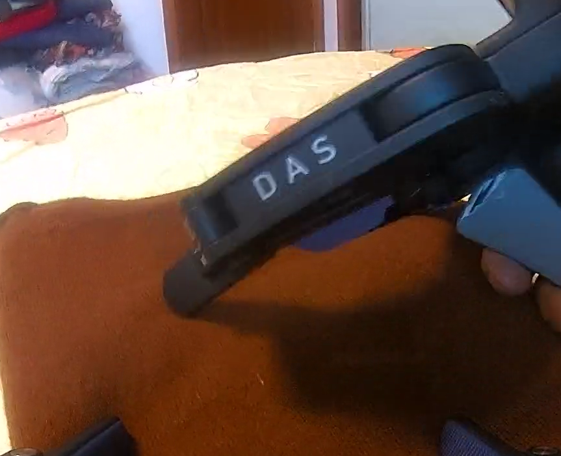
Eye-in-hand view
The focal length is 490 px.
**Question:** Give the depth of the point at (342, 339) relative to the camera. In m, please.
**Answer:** That's 0.151 m.

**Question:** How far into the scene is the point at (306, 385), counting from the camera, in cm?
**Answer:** The point at (306, 385) sits about 13.8 cm away.

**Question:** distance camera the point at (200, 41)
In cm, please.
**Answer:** I'd say 238.1 cm.

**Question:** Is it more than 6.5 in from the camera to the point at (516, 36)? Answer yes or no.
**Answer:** No

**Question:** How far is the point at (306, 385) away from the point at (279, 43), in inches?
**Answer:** 105.8 in

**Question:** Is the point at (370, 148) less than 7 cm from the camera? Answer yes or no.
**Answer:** No

